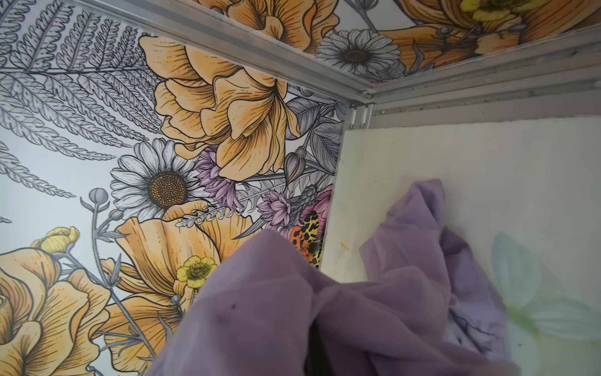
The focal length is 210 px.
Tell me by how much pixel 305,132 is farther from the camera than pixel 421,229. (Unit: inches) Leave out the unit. 6.7
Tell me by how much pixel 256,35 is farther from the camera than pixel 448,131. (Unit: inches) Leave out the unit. 1.8
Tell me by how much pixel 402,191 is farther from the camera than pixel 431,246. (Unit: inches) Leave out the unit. 3.0
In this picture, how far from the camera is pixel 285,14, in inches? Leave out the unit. 9.9
